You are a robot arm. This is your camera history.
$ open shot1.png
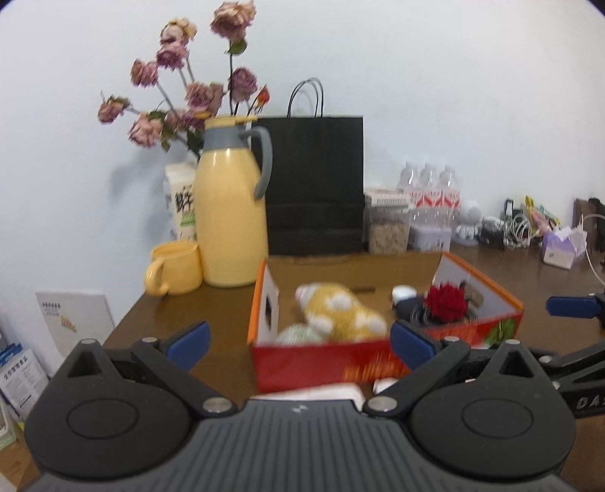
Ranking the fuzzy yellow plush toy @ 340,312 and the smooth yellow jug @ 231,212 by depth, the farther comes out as the smooth yellow jug.
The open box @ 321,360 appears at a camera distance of 25 cm.
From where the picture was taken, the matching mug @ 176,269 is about 47 cm away.
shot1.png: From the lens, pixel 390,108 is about 66 cm away.
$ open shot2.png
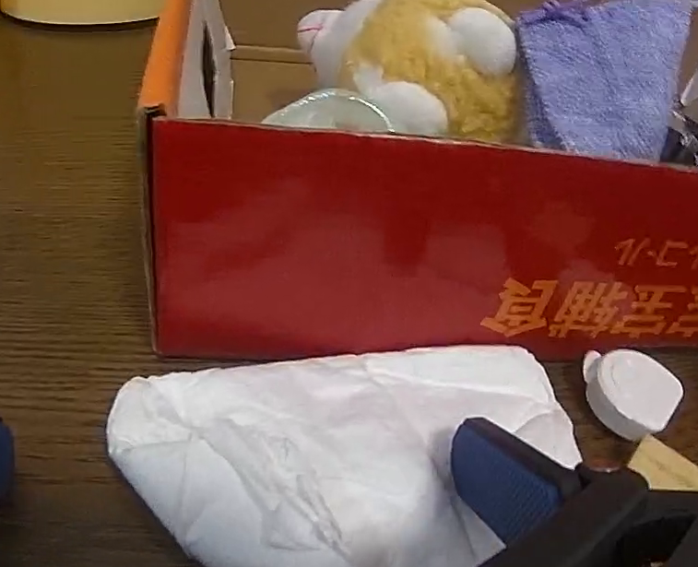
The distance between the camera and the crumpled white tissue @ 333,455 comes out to 14 cm.
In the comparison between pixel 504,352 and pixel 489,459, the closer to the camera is pixel 489,459.
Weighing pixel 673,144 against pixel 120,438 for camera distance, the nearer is pixel 120,438.
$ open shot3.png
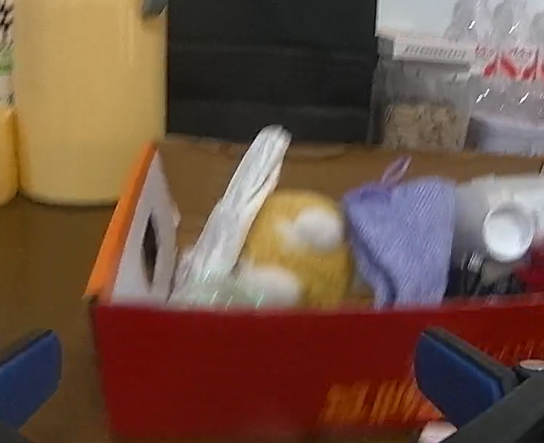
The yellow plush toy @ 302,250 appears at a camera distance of 24 cm.
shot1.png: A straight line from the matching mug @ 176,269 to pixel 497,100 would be 102 cm long.
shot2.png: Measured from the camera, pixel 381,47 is 20 cm away.
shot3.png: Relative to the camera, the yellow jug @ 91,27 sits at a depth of 40 cm.
